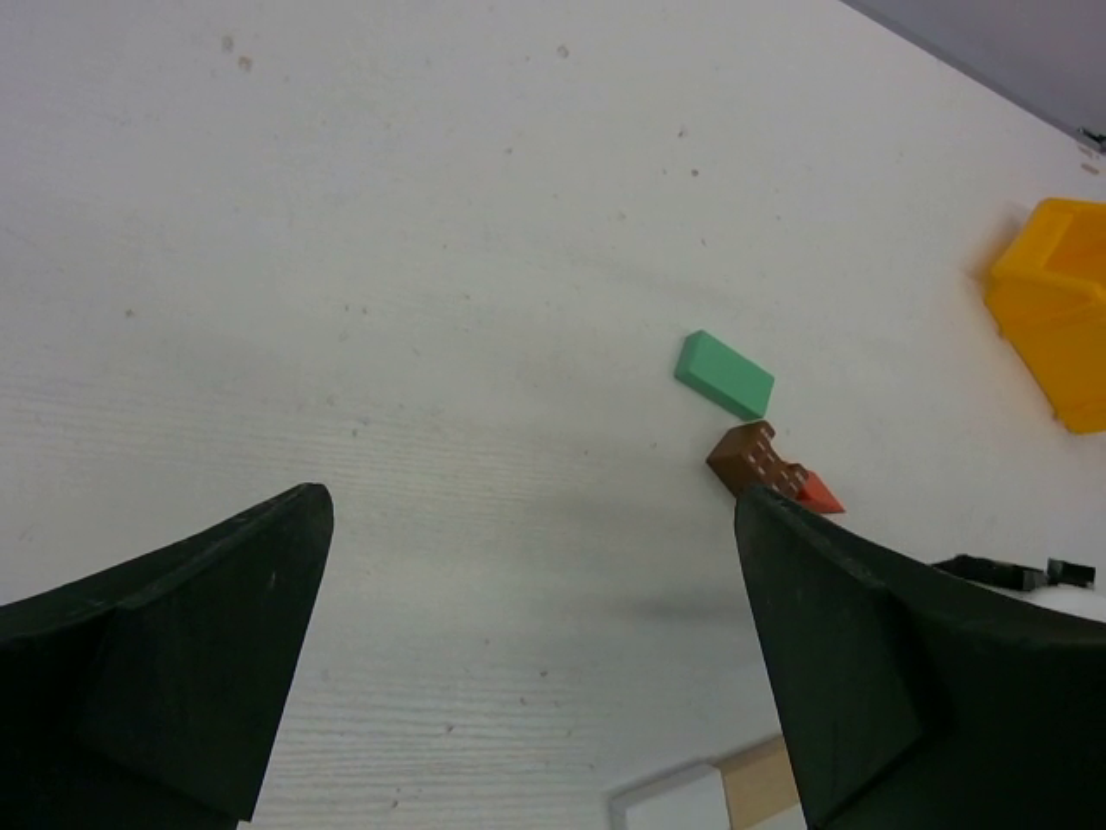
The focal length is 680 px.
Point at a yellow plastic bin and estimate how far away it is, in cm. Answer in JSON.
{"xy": [1046, 286], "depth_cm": 50.4}
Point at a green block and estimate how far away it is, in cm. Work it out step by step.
Location: (728, 379)
Opposite edges: (711, 399), (740, 354)
Span in the image = sqrt((740 - 711)^2 + (399 - 354)^2) = 54 px
Real span ≈ 3.3 cm
Distance from the camera = focal length * real span / span in the image = 680 * 3.3 / 54 = 41.6 cm
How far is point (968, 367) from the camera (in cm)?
53.6
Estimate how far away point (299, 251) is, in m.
0.308
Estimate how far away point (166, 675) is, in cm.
9.0
